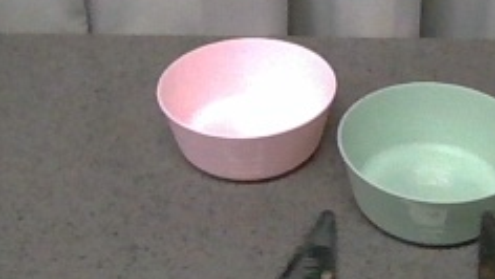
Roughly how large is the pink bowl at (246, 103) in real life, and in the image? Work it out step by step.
True size ~ 11.4 cm
Edges: (160, 109), (328, 109)
Size in the image = 328 - 160 = 168 px
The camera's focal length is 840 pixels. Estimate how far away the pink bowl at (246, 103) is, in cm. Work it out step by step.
Depth = focal length * true size / size in the image = 840 * 11.4 / 168 = 57.0 cm
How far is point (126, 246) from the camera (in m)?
0.495
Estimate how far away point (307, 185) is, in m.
0.545
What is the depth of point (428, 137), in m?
0.568
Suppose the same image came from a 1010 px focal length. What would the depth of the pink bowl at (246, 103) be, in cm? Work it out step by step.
Depth = focal length * true size / size in the image = 1010 * 11.4 / 168 = 68.5 cm
